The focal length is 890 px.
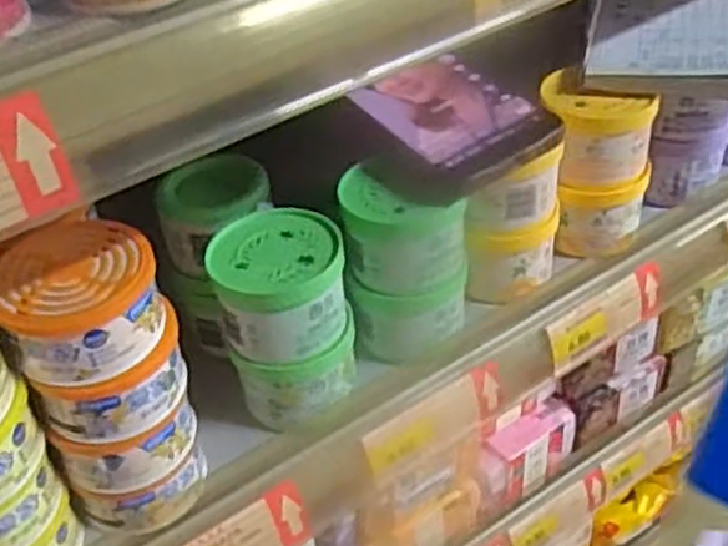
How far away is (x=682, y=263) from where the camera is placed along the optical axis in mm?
587

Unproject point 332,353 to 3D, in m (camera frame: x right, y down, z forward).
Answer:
(-0.016, 0.041, 0.447)

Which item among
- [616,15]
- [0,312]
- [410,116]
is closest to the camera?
[0,312]

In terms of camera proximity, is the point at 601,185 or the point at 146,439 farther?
the point at 601,185

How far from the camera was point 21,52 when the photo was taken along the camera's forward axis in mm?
278

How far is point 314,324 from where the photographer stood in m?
0.430

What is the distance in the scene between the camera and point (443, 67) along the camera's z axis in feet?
1.650

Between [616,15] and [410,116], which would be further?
[616,15]

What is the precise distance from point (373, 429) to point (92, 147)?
24.9 cm

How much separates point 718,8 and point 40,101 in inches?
17.68

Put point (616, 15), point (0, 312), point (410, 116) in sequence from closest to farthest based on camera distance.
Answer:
1. point (0, 312)
2. point (410, 116)
3. point (616, 15)

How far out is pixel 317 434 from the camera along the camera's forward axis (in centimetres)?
46.8

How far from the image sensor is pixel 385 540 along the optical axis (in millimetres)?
590

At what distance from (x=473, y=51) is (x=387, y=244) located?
16.0 cm

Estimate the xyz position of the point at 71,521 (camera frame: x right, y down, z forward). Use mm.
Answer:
(-140, 119, 421)

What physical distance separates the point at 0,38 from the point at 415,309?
0.260 meters

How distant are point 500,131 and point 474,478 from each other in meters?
0.259

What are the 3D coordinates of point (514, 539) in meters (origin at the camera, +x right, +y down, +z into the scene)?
(0.111, 0.197, 0.660)

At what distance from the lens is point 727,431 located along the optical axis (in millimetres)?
268

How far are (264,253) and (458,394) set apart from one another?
14.7 cm

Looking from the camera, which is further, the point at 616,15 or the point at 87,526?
the point at 616,15

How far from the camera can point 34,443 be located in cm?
37.6

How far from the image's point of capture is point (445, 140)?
458mm
